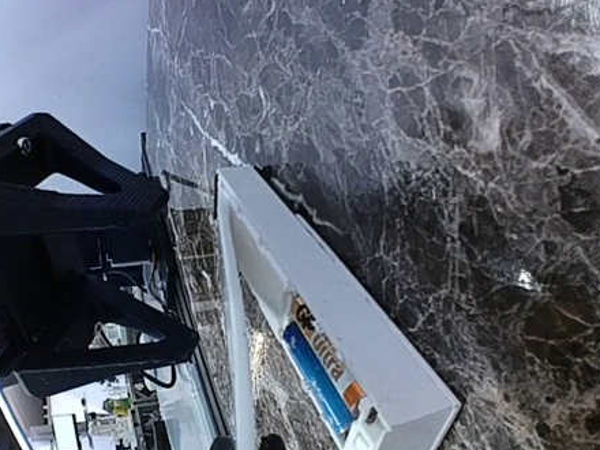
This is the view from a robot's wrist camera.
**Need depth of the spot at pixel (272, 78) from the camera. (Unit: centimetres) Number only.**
19.9

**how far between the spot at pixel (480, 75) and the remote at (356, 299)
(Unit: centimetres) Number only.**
7.4

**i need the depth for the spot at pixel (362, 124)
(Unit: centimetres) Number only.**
13.9

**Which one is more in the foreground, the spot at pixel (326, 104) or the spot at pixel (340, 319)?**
spot at pixel (340, 319)

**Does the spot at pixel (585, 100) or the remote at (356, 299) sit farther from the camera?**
remote at (356, 299)

